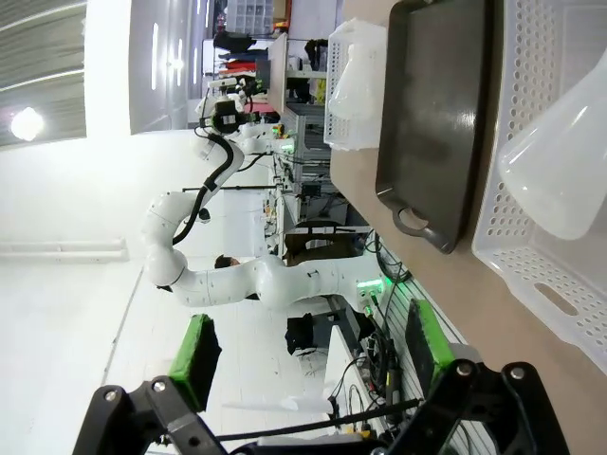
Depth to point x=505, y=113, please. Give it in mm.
259
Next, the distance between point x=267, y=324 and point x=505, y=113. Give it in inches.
138.5
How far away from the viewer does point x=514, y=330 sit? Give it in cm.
34.2
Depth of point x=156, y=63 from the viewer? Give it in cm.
402.6
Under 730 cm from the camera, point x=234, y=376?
Yes.
